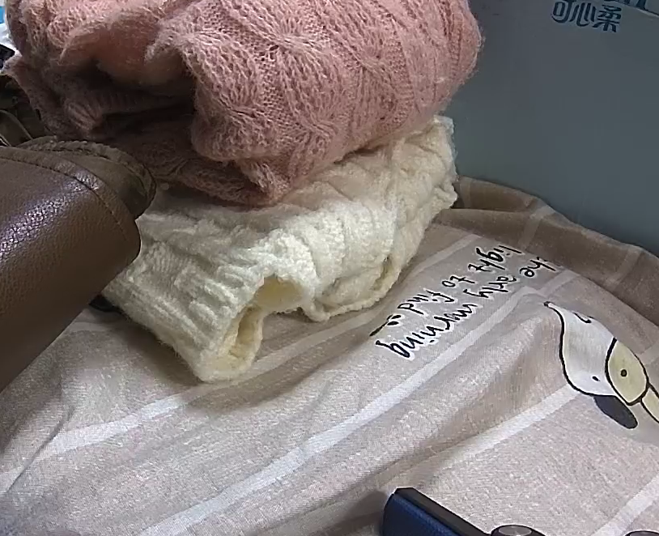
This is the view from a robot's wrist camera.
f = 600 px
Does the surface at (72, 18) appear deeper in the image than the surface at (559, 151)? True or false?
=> false
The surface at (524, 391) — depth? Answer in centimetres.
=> 18.5 centimeters
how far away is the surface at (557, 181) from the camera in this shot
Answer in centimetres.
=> 26.3 centimeters
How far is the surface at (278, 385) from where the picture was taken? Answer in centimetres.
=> 17.4 centimeters
